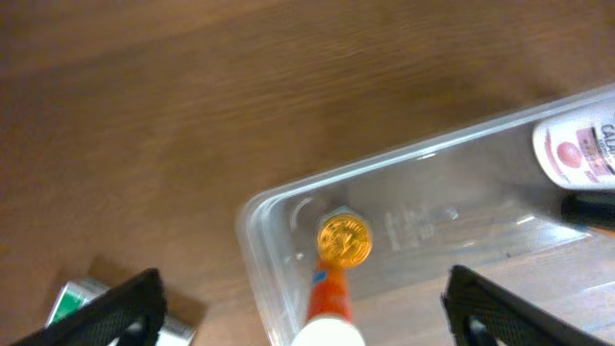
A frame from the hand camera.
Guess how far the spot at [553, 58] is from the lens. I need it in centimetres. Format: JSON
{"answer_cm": 28.0}
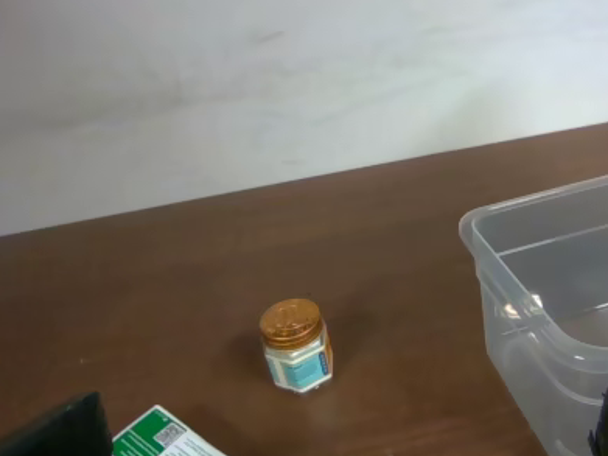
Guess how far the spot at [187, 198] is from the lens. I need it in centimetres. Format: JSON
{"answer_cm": 65.8}
